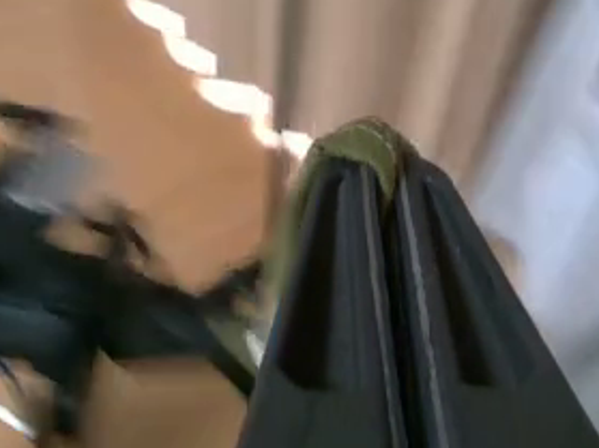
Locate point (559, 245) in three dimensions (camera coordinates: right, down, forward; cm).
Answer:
(18.1, 1.5, 47.8)

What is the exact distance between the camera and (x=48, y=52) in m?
1.546

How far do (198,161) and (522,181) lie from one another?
910 mm

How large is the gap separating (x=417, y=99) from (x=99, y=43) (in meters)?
0.914

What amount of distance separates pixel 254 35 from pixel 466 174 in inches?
18.73

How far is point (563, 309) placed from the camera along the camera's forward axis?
0.503 meters

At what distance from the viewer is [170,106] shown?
143.5 centimetres

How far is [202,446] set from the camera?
38.96 inches

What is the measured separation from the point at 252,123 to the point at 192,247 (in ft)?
1.013

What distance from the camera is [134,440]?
995 mm

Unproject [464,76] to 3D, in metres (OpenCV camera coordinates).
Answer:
(0.200, -0.179, 0.828)

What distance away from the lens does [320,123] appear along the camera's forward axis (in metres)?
1.221

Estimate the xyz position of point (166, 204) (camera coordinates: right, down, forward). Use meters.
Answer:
(-0.239, -0.036, 1.274)

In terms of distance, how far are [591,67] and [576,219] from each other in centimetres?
9.8

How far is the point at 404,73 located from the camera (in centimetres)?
91.1

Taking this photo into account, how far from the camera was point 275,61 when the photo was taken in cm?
112.0

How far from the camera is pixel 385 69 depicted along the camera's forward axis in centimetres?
94.4

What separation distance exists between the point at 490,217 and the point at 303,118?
700 mm
